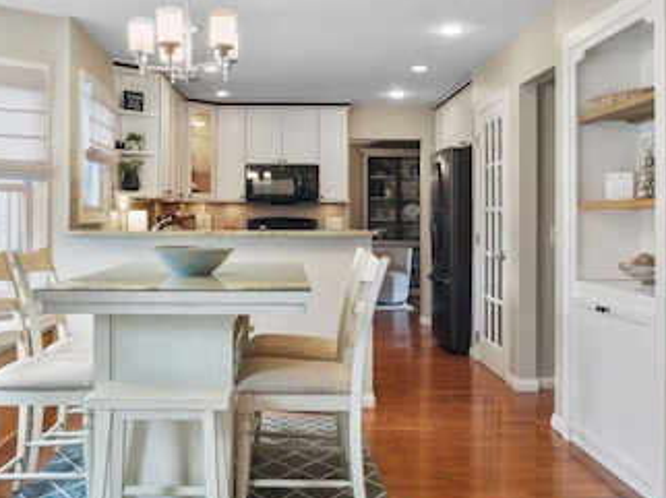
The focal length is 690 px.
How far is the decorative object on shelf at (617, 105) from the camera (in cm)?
312.7
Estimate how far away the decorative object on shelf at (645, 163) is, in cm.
317.4
